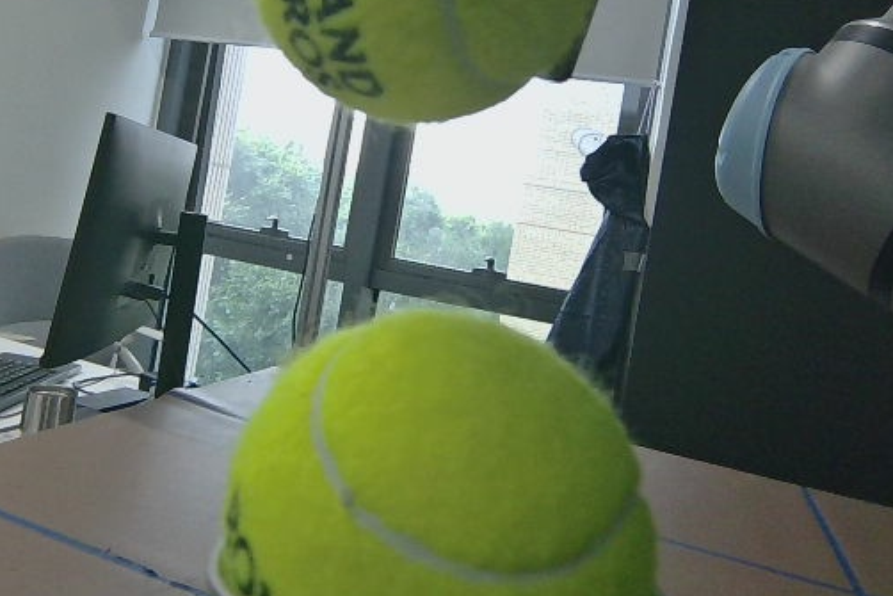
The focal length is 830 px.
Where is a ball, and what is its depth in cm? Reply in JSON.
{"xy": [431, 467], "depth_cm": 11.9}
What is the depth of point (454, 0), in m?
0.14
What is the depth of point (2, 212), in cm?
243.9
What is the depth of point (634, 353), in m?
2.07
